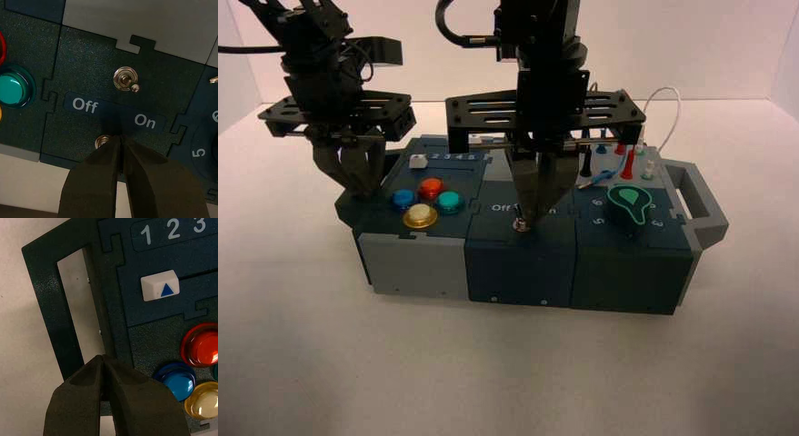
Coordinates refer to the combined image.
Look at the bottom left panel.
The width of the white slider seen at <159, 286> is 1.4 centimeters.
The actual length of the white slider seen at <159, 286> is close to 2.0 centimeters.
The white slider seen at <159, 286> sits 10.6 centimeters from the camera.
